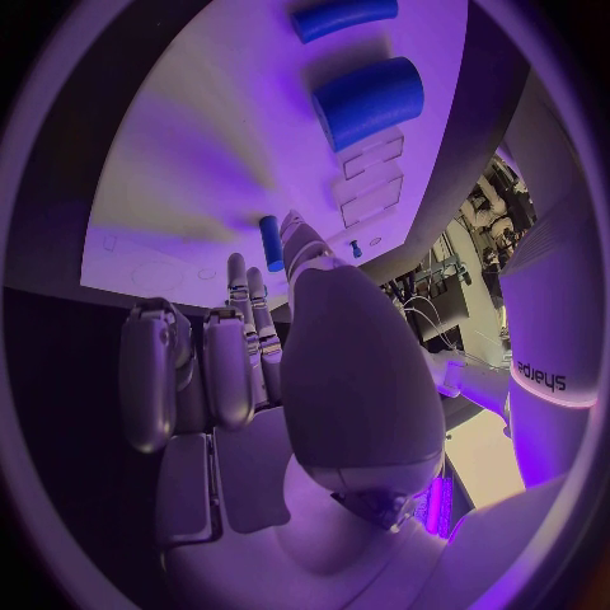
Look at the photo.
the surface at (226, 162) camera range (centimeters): 9.4
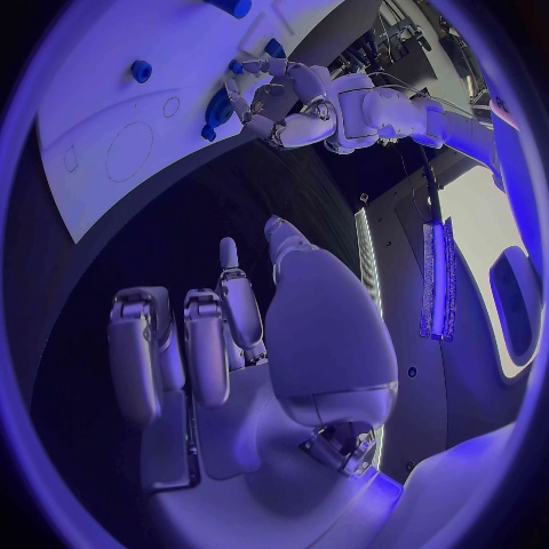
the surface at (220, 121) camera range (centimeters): 20.8
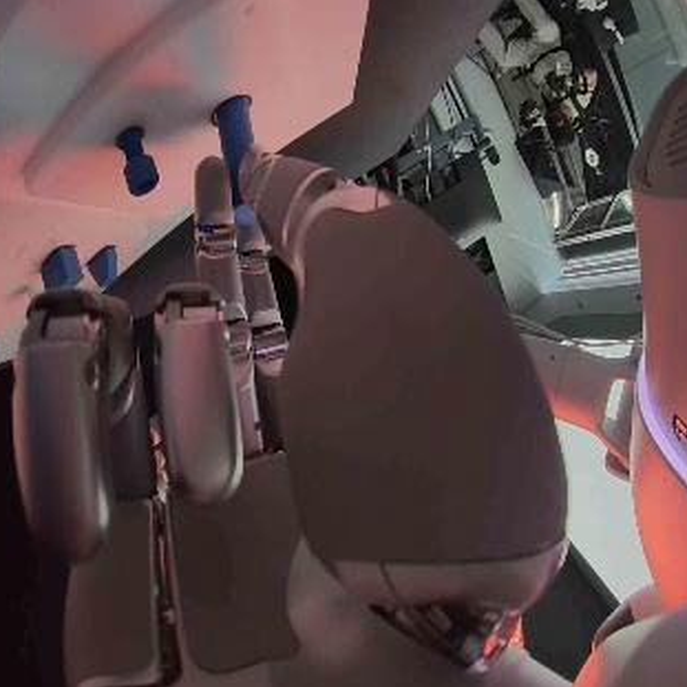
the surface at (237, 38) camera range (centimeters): 8.1
